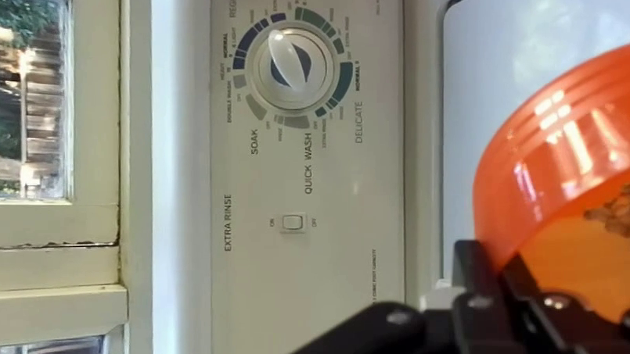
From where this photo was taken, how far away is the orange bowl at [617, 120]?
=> approx. 5.0in
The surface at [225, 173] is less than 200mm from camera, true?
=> no
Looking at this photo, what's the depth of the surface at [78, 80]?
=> approx. 26.0in
